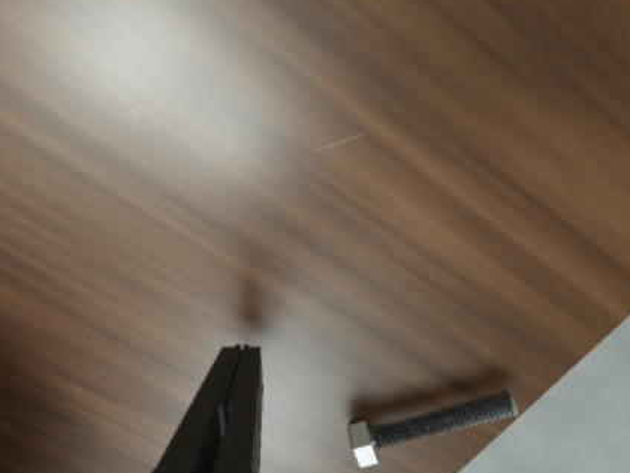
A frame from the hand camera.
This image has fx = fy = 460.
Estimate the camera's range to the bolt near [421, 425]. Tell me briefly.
Along the camera's viewing axis, the bolt near [421, 425] is 0.133 metres out.
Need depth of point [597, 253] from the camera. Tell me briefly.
Point [597, 253] sits 0.124 metres from the camera.
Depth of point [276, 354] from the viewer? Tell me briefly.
Measured from the camera, point [276, 354] is 0.133 metres away.
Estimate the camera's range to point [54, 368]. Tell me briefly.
From the lens, point [54, 368] is about 0.134 metres away.
